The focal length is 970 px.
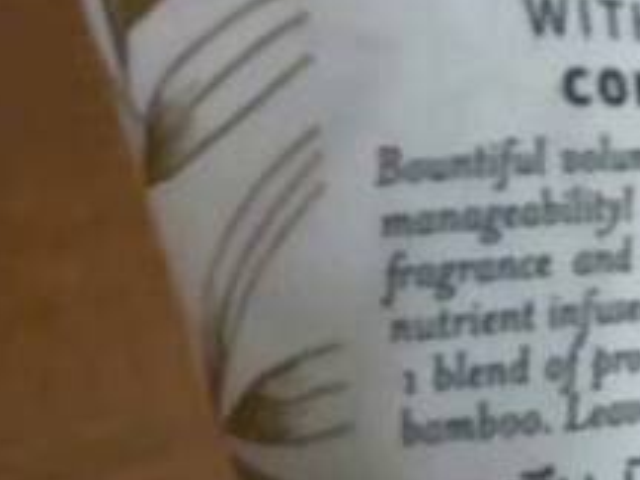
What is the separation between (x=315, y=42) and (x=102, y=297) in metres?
0.257

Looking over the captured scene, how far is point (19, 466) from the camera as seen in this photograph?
0.295 meters

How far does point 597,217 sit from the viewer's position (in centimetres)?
5.2

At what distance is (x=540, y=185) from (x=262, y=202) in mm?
15

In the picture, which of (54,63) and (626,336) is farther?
(54,63)

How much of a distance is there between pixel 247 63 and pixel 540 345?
0.022 meters

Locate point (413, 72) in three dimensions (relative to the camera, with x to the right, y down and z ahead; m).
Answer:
(0.005, -0.009, 0.052)

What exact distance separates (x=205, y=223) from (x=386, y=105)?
0.013 meters

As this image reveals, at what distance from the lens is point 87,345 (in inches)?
11.82

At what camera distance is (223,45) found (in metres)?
0.056

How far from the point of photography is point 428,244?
52 millimetres

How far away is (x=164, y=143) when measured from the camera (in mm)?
60

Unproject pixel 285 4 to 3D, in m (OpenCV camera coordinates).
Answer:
(-0.001, -0.012, 0.054)

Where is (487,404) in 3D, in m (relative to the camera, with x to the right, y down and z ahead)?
(0.009, 0.009, 0.052)

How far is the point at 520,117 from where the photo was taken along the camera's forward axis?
0.051 meters

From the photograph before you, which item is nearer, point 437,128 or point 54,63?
point 437,128

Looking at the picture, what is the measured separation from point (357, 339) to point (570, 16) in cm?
2.1

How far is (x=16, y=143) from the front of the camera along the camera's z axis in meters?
0.301

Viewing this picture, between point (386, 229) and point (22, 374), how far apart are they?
262mm

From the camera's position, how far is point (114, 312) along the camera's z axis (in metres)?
0.302
